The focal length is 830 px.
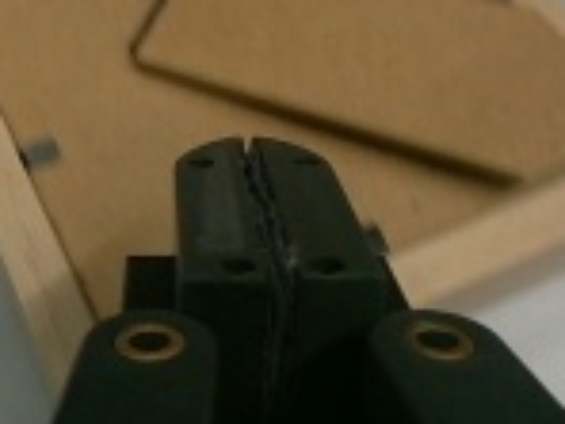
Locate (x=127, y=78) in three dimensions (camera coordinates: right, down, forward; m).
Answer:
(-0.029, -0.025, 0.152)

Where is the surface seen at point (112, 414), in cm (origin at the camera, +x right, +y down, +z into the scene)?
(-1.3, 1.5, 6.1)

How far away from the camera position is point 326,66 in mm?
156

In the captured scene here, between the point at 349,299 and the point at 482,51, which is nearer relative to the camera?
the point at 349,299

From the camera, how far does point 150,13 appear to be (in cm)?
16.0

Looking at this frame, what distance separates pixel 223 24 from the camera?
6.25 inches

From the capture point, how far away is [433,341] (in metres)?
0.076

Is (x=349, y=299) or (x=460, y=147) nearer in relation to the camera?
(x=349, y=299)

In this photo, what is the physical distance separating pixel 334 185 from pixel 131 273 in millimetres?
24

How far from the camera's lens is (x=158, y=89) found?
5.96 inches

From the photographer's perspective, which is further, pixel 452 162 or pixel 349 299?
pixel 452 162

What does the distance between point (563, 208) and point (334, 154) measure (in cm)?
4.0

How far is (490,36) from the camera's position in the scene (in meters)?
0.166

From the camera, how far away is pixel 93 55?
6.03 inches

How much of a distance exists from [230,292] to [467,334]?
0.021m

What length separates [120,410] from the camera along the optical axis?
6.2 centimetres

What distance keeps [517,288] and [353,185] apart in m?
0.042

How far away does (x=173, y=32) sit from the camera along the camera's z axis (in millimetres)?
156

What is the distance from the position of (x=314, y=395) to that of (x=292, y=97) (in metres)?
0.082

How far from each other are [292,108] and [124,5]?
0.041 meters

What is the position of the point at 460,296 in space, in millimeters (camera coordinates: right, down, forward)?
(28, 14, 141)
